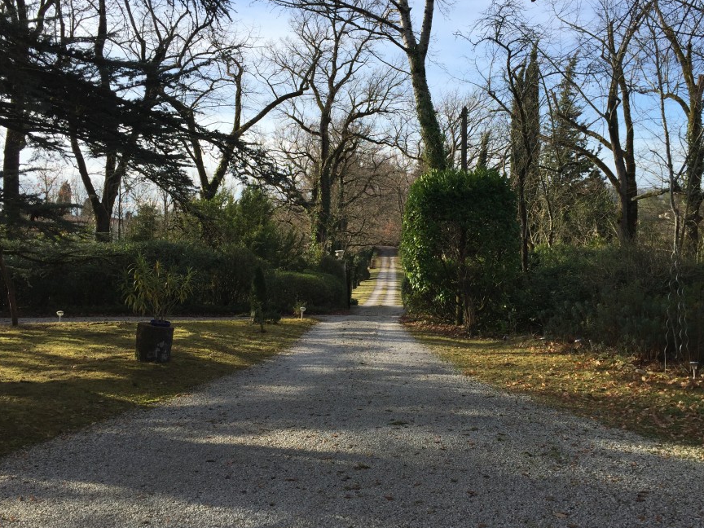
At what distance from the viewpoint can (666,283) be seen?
1055cm

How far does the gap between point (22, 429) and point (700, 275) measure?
10.7 m

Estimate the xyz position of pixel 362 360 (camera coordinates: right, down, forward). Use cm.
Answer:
(19, 175, 1067)

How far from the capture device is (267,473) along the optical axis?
14.8 ft

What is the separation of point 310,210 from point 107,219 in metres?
19.8

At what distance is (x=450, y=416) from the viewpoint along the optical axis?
633cm

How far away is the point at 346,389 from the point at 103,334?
731 centimetres

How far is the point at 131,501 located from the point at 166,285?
23.7ft

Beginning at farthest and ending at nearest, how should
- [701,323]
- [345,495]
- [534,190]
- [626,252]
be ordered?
[534,190]
[626,252]
[701,323]
[345,495]

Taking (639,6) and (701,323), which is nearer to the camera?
(639,6)

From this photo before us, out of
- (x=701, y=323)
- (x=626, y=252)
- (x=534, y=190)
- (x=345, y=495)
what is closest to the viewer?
(x=345, y=495)

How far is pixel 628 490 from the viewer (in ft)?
13.5

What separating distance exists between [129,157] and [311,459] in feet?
13.0

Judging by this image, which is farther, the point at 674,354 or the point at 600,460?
the point at 674,354

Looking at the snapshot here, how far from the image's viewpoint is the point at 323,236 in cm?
2939

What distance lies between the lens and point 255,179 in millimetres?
7091

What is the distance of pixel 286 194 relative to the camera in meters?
7.29

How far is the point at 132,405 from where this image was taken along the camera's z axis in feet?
23.1

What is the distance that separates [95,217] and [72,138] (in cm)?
1963

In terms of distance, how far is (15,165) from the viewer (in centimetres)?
1160

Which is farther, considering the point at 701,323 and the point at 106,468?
the point at 701,323

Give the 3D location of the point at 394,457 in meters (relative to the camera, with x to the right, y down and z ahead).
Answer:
(0.36, 1.61, 4.90)

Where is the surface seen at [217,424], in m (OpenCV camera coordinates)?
(-1.38, 1.65, 6.10)
